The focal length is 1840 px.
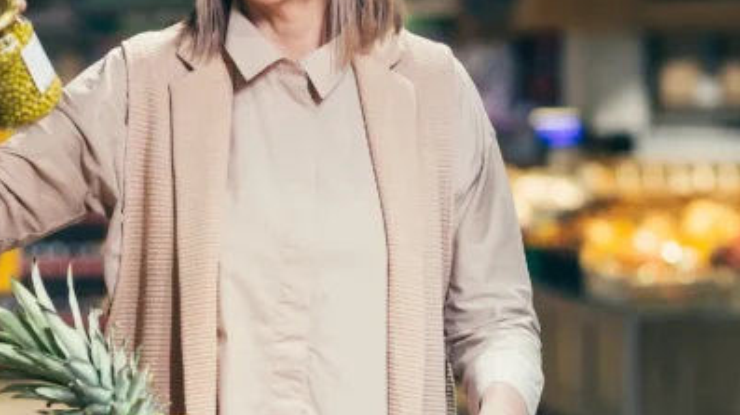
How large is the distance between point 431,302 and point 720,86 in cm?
1376

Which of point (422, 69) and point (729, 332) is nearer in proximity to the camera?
point (422, 69)

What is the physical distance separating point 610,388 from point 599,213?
2.27 meters

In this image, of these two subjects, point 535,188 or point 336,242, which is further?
point 535,188

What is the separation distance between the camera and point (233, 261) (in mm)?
2287

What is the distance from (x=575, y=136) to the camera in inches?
578

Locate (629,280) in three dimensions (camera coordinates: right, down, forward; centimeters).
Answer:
(122, 34, 883)

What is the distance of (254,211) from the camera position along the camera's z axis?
2.29m

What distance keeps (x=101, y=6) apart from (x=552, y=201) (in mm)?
4825

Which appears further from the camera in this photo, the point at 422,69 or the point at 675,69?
the point at 675,69

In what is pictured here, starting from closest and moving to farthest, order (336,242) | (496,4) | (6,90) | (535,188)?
(6,90) < (336,242) < (535,188) < (496,4)

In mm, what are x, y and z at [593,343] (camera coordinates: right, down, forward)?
(1115, 679, 9329)

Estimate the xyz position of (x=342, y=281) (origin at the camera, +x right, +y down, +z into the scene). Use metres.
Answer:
(-0.03, 0.09, 2.30)

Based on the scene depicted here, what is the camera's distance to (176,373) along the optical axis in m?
2.33

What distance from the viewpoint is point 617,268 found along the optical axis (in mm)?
9432

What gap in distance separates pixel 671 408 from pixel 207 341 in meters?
6.65

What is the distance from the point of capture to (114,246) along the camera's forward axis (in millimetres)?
2382

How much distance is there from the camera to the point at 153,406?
2.00 metres

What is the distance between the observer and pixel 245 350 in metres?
2.29

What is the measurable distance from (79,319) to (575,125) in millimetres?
12993

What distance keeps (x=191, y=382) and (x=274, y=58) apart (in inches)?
16.8

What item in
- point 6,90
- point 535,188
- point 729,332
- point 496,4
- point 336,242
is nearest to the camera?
point 6,90

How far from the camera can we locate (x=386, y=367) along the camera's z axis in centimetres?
234
